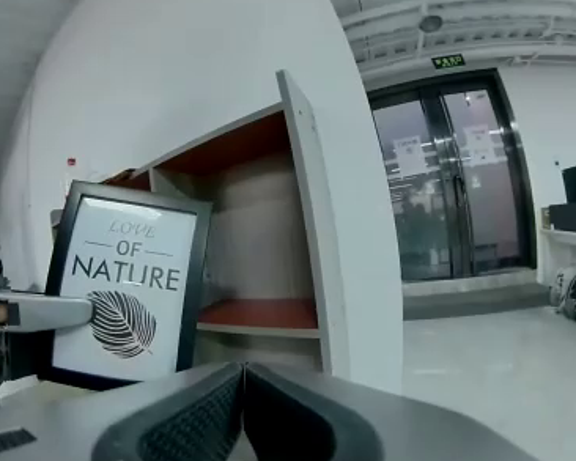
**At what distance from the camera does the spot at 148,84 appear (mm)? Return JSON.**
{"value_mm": 530}

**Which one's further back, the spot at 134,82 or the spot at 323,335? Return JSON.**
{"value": "spot at 134,82"}

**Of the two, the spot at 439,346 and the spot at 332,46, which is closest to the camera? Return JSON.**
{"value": "spot at 332,46"}

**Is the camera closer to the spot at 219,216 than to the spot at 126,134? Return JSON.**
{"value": true}

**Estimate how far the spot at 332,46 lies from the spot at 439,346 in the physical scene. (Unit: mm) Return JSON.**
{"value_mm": 2337}

